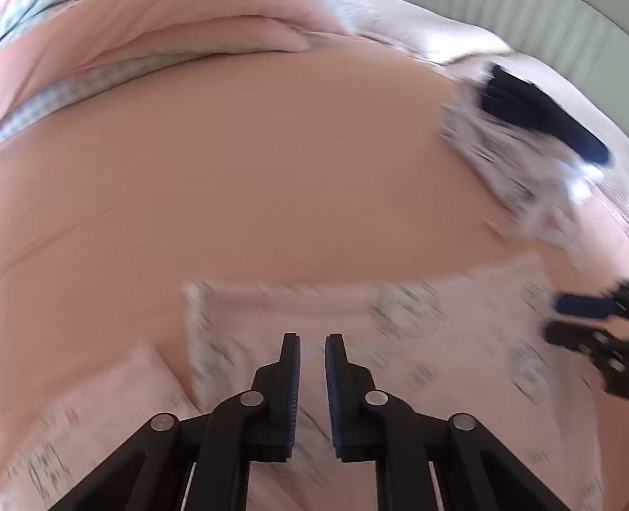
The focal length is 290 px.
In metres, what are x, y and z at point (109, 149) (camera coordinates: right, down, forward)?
(-0.204, -0.108, 0.222)

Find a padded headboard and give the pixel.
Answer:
[501,7]

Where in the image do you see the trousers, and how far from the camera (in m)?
(431, 345), 0.145 m

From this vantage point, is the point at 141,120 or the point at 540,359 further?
the point at 141,120

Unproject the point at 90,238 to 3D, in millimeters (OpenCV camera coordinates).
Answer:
(-165, -14, 166)

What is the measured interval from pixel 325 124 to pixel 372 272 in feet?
0.53

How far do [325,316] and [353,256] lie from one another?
0.142ft

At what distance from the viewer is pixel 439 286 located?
0.545ft

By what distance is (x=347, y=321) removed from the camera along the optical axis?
5.90 inches

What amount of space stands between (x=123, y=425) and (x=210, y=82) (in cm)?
36.7

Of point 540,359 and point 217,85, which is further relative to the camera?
point 217,85

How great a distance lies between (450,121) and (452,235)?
0.633 ft

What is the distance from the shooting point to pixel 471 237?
19.4 centimetres

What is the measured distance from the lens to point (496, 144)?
248 mm

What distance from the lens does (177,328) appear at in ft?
0.45

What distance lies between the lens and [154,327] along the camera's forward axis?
13.6 cm

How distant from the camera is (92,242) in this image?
164 millimetres

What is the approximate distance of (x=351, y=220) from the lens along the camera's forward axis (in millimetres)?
191

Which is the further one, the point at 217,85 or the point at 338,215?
the point at 217,85
